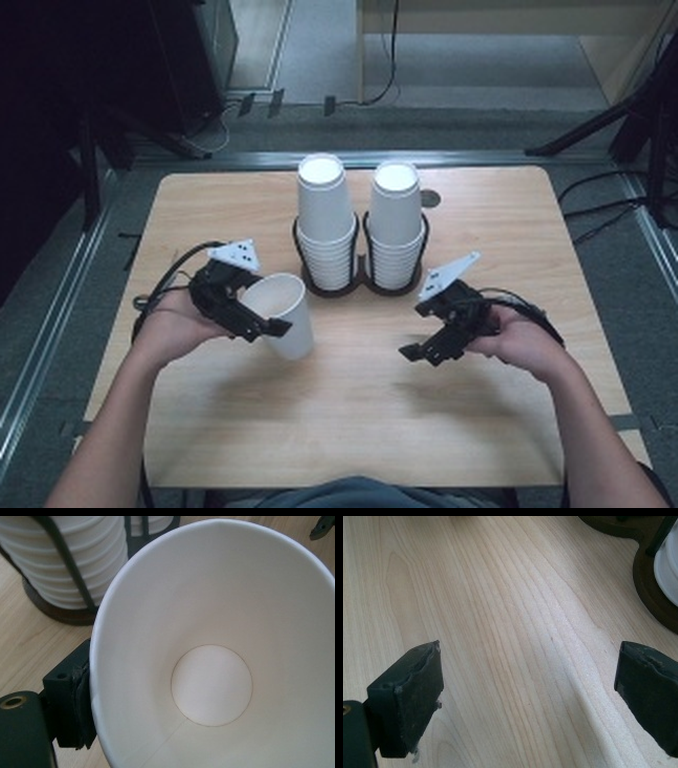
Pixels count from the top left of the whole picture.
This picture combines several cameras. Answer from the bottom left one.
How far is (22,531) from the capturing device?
12.9cm

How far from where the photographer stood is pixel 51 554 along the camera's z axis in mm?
144

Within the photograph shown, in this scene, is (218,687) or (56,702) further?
(218,687)

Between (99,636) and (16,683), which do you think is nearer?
(99,636)

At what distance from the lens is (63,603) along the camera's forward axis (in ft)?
0.65

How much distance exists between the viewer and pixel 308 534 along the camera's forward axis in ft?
0.96

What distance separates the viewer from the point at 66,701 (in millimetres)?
66

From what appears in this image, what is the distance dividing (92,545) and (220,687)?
0.397ft

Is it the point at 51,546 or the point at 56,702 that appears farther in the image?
the point at 51,546

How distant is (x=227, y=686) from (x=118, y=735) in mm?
87

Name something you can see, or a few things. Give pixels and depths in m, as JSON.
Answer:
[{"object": "dark holder", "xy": [51, 607], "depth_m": 0.209}, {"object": "paper cup", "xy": [224, 658], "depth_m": 0.146}]

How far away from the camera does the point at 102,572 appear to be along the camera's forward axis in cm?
17.5

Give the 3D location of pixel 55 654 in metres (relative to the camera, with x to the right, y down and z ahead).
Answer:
(-0.098, 0.010, 0.205)

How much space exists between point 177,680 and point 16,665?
0.14 meters

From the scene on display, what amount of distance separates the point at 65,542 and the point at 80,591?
0.05 metres

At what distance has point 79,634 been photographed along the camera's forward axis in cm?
21.4

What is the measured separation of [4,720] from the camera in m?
0.06

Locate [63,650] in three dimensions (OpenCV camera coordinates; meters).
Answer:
(-0.091, 0.008, 0.207)
